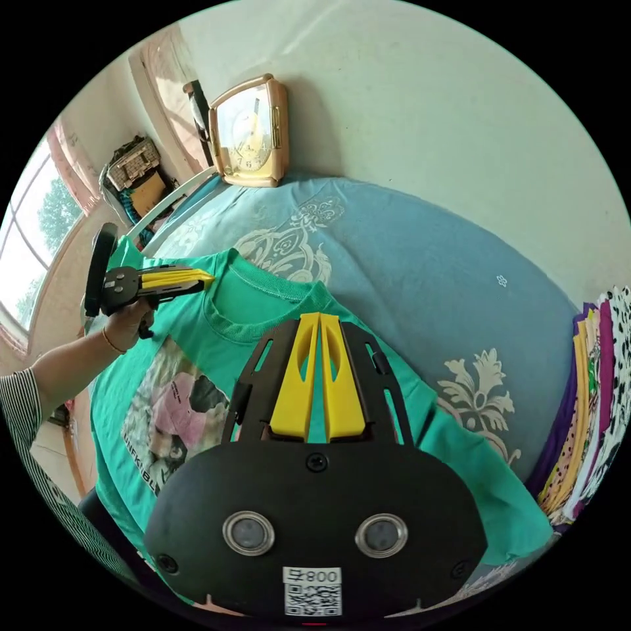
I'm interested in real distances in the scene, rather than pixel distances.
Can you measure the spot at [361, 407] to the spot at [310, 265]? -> 24.4 cm
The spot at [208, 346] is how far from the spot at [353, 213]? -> 34.8 cm
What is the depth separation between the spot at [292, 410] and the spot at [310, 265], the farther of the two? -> 21.3 cm
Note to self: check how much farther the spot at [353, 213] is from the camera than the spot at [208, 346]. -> 7.3 cm
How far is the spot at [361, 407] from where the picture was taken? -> 6.6 cm
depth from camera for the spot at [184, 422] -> 19.9 cm
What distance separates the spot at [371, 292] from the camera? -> 23.7 cm
